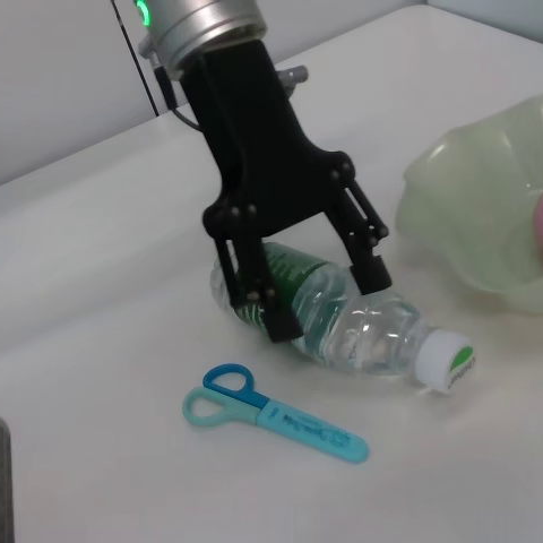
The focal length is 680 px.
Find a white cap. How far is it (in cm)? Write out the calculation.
Position in the image: (445, 359)
Edge pixels: (432, 387), (458, 334)
Apparent span = √((458 - 432)² + (387 - 334)²) = 59 px
Real span ≈ 3.2 cm
Depth = focal length × real span / apparent span = 680 × 3.2 / 59 = 36.9 cm
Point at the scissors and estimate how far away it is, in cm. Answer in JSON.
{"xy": [243, 404], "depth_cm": 42.3}
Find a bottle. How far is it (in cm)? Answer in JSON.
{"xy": [377, 334], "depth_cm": 38.2}
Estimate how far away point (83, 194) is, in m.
0.75
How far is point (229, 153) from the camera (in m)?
0.36
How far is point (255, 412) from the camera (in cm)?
41.5
